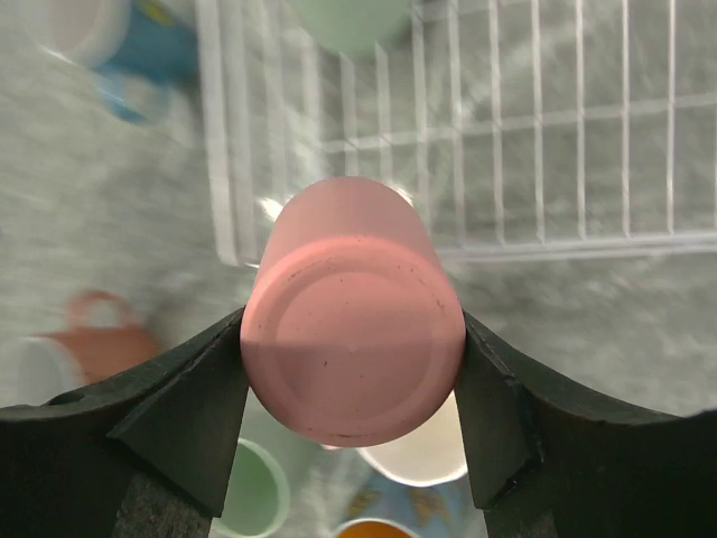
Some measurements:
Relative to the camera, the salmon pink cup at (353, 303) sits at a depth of 111 mm.
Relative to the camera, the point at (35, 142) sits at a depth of 478 mm.
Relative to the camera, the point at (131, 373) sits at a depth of 92 mm.
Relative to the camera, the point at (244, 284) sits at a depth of 420 mm.
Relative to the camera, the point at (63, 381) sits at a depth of 401 mm.
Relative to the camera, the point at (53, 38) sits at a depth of 333 mm.
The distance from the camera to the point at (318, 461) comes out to 415 mm.
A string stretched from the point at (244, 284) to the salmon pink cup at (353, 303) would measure 329 mm.
